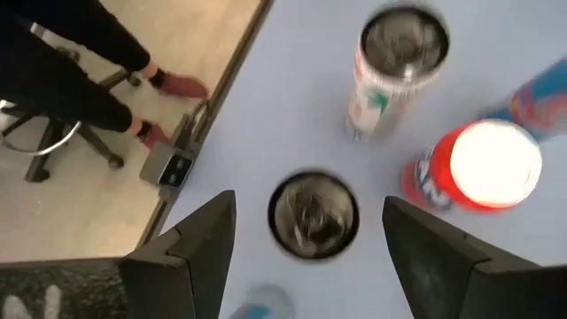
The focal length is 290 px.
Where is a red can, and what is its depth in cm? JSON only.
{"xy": [477, 172], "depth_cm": 18.9}
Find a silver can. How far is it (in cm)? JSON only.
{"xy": [402, 49], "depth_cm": 18.0}
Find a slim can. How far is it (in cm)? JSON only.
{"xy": [534, 107], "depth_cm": 22.5}
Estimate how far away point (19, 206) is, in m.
1.353
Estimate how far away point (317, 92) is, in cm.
34.8
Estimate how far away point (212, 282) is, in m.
0.079
